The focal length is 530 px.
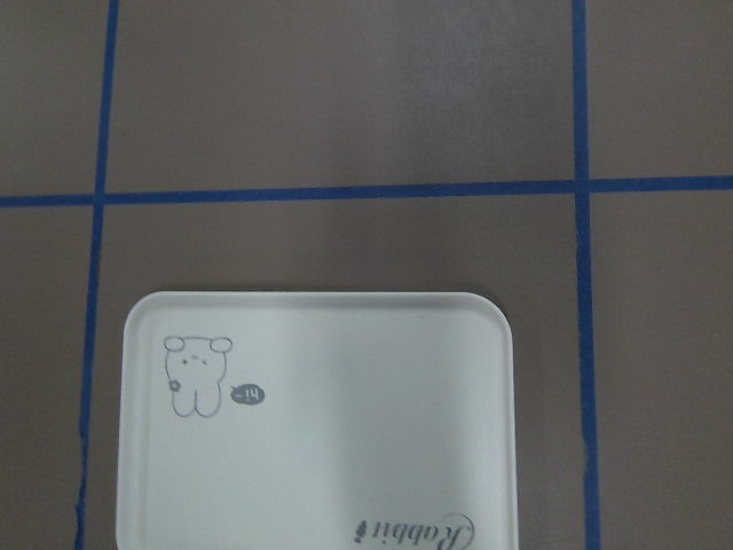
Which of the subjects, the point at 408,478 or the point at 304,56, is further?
the point at 304,56

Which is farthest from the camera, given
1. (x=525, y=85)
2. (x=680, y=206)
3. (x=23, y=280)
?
(x=23, y=280)

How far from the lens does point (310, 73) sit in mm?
442

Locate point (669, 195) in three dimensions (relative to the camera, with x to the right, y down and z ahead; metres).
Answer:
(0.220, -0.056, 0.383)

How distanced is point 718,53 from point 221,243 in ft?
1.336

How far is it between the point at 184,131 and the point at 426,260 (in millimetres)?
238

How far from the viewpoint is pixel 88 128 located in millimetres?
476

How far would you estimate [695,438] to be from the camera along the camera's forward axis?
1.197ft

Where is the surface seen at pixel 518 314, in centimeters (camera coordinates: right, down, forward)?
(11.3, 3.1, 39.3)

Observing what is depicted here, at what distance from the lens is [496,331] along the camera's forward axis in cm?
39.3

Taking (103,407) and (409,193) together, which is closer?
(409,193)

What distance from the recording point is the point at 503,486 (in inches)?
15.06

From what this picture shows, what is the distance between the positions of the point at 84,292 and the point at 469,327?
0.331 metres

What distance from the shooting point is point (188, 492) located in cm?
42.4

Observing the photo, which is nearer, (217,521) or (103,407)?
(217,521)

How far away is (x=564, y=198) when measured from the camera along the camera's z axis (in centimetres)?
39.5

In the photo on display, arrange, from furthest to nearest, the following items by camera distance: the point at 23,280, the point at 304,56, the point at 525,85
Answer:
the point at 23,280 > the point at 304,56 > the point at 525,85

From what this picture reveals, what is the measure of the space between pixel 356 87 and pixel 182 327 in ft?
0.801

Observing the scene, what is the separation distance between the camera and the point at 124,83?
1.552 ft

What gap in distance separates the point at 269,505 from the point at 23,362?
0.255m

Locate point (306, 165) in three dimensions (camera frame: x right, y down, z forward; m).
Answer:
(-0.050, -0.088, 0.435)

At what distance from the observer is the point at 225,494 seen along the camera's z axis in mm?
419

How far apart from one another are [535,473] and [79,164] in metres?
0.460
